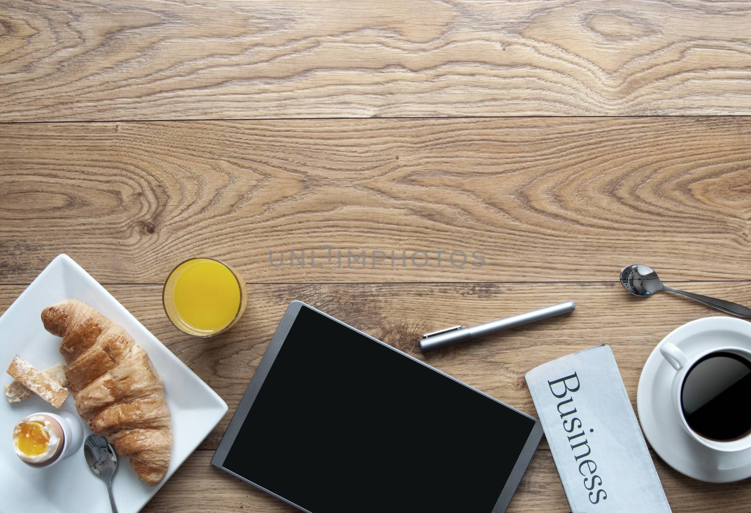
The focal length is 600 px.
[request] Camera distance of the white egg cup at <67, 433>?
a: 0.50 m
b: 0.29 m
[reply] a
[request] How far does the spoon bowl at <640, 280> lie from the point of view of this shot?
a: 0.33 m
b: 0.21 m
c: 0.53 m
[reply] c
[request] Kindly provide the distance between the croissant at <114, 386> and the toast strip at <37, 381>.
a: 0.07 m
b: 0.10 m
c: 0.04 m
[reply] a
